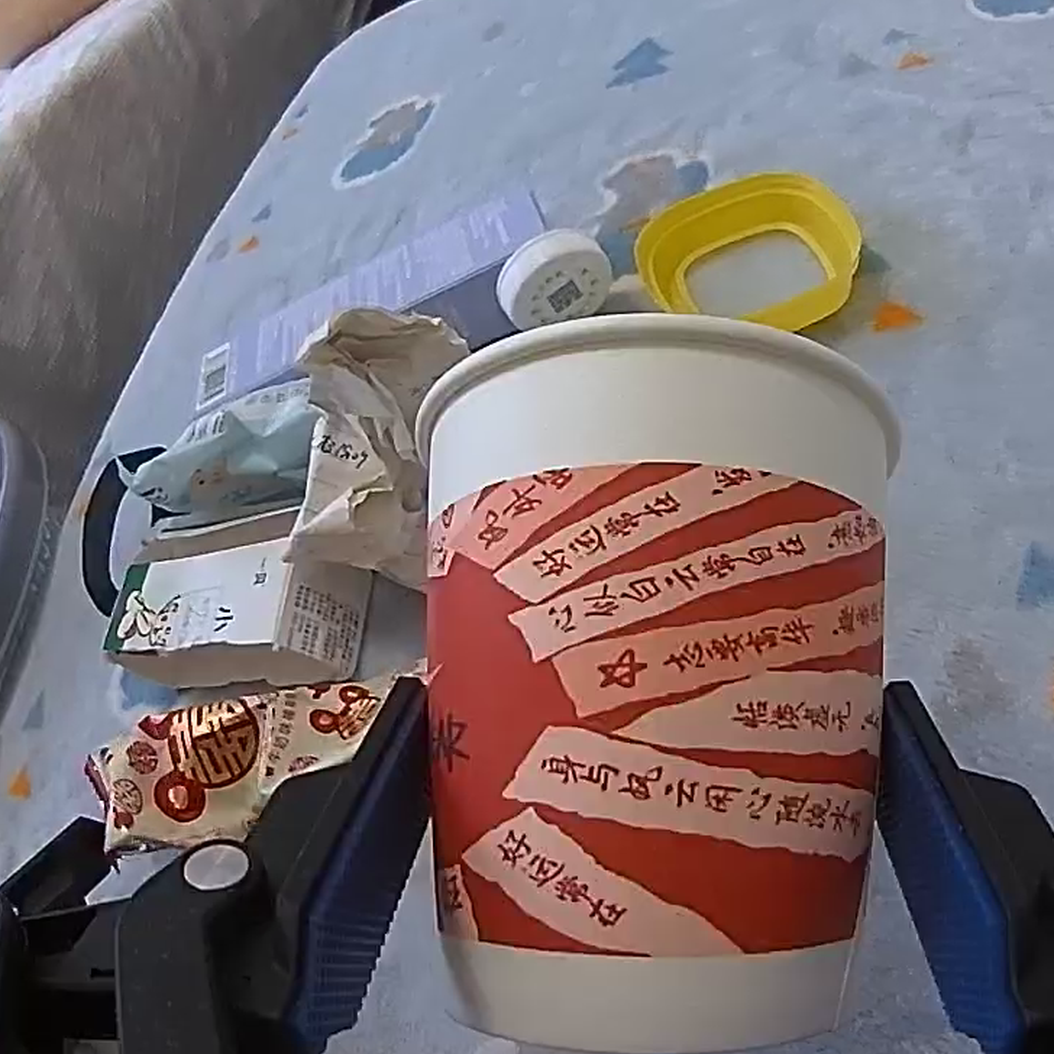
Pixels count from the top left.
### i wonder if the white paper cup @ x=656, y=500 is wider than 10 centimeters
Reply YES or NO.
NO

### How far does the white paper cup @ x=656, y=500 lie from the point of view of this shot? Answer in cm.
9.4 centimeters

